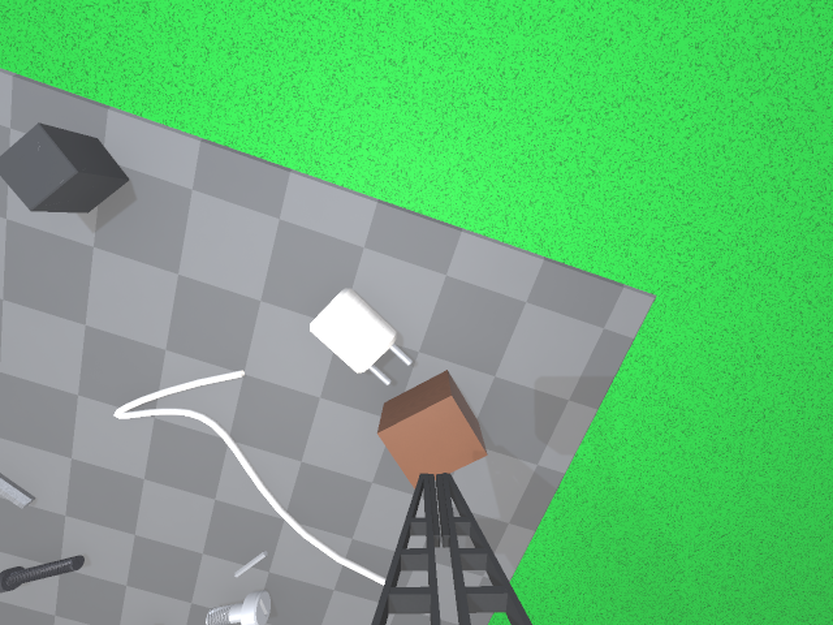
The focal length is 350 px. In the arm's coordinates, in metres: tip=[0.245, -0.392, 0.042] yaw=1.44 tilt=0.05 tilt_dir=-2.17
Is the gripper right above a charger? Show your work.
Charger: at (357, 333)
Spot straight below the gripper: (429, 355)
Offset right in the picture ≈ -0.044 m
Offset up in the picture ≈ 0.019 m
Picture right, in the arm's axes = (cos(yaw), sin(yaw)) = (cos(1.44), sin(1.44)) = (0.130, 0.991)
Picture up, in the arm's axes = (-sin(yaw), cos(yaw)) = (-0.991, 0.130)
Move = offset right × picture right + offset up × picture up = -0.044 × (0.130, 0.991) + 0.019 × (-0.991, 0.130) = (-0.025, -0.041) m
Target = tip + move = (0.245, -0.392) + (-0.025, -0.041) = (0.220, -0.433) m
Distance to move = √((-0.025)² + (-0.041)²) = 0.048 m
Lined up (within 0.02 m)? 0.048 ≥ 0.02, so no
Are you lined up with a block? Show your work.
Block: at (431, 429)
Spot straight below the gripper: (429, 355)
Offset right in the picture ≈ 0.001 m
Offset up in the picture ≈ -0.031 m
Picture right, in the arm's axes = (cos(yaw), sin(yaw)) = (cos(1.44), sin(1.44)) = (0.130, 0.991)
Picture up, in the arm's axes = (-sin(yaw), cos(yaw)) = (-0.991, 0.130)
Move = offset right × picture right + offset up × picture up = 0.001 × (0.130, 0.991) + (-0.031) × (-0.991, 0.130) = (0.031, -0.003) m
Target = tip + move = (0.245, -0.392) + (0.031, -0.003) = (0.276, -0.395) m
Distance to move = √(0.031² + (-0.003)²) = 0.031 m
Lined up (within 0.02 m)? 0.031 ≥ 0.02, so no
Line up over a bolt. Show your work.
Bolt: at (242, 612)
Spot straight below the gripper: (429, 355)
Offset right in the picture ≈ -0.134 m
Offset up in the picture ≈ -0.200 m
Picture right, in the arm's axes = (cos(yaw), sin(yaw)) = (cos(1.44), sin(1.44)) = (0.130, 0.991)
Picture up, in the arm's axes = (-sin(yaw), cos(yaw)) = (-0.991, 0.130)
Move = offset right × picture right + offset up × picture up = -0.134 × (0.130, 0.991) + (-0.200) × (-0.991, 0.130) = (0.181, -0.159) m
Target = tip + move = (0.245, -0.392) + (0.181, -0.159) = (0.426, -0.551) m
Distance to move = √(0.181² + (-0.159)²) = 0.241 m
Lined up already (within 0.02 m)? 0.241 ≥ 0.02, so no
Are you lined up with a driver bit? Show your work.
Driver bit: at (250, 564)
Spot straight below the gripper: (429, 355)
Offset right in the picture ≈ -0.133 m
Offset up in the picture ≈ -0.173 m
Picture right, in the arm's axes = (cos(yaw), sin(yaw)) = (cos(1.44), sin(1.44)) = (0.130, 0.991)
Picture up, in the arm's axes = (-sin(yaw), cos(yaw)) = (-0.991, 0.130)
Move = offset right × picture right + offset up × picture up = -0.133 × (0.130, 0.991) + (-0.173) × (-0.991, 0.130) = (0.154, -0.154) m
Target = tip + move = (0.245, -0.392) + (0.154, -0.154) = (0.399, -0.546) m
Distance to move = √(0.154² + (-0.154)²) = 0.218 m
Lined up (within 0.02 m)? 0.218 ≥ 0.02, so no
